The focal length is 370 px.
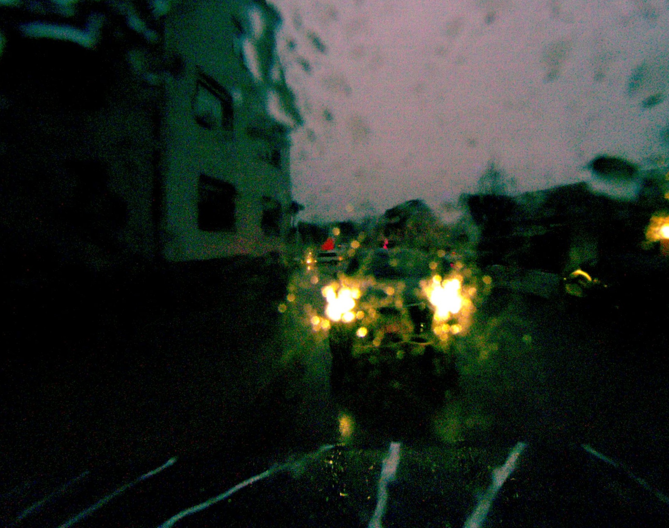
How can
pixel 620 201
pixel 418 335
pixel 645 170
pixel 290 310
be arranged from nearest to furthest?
pixel 418 335 → pixel 290 310 → pixel 620 201 → pixel 645 170

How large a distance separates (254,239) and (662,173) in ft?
160

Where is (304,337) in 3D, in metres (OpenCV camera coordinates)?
(-0.56, 1.49, 7.73)

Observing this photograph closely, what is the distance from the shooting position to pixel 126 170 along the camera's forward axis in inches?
363

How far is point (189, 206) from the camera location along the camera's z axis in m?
9.86

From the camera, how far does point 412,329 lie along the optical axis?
4.73 metres

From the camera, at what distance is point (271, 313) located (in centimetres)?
1047

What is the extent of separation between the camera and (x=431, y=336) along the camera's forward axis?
469 centimetres

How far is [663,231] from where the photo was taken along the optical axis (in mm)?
11864

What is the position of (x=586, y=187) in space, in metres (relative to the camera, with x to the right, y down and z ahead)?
(31.92, -9.72, 42.52)

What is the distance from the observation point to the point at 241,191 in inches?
490

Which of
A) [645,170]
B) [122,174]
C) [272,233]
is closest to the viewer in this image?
[122,174]

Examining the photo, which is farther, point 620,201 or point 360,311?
point 620,201

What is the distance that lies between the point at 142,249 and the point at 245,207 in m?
4.03

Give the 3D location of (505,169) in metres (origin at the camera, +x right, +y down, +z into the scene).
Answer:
(9.21, -5.06, 18.69)

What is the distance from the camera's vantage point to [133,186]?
918 centimetres

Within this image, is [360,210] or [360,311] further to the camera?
[360,210]

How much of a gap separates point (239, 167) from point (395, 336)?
30.7 feet

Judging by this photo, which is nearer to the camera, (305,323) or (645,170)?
(305,323)

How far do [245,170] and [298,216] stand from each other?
3.90 meters

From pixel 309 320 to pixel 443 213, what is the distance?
67.5m

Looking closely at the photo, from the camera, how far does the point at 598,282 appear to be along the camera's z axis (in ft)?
29.1

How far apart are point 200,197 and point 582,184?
161 ft
